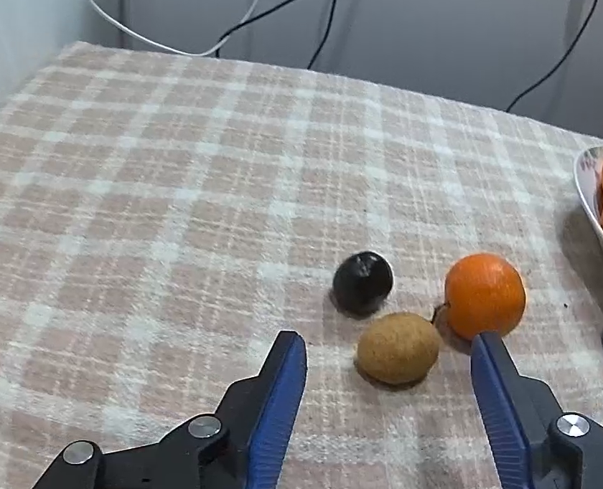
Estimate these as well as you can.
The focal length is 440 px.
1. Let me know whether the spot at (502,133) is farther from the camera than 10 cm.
Yes.
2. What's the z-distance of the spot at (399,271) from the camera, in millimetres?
Close to 199 mm.
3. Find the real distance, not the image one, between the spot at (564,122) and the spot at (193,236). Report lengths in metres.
Straight line: 0.523 m.
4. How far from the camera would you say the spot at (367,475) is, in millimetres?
The spot at (367,475) sits about 131 mm away.
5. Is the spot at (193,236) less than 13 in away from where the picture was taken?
Yes.
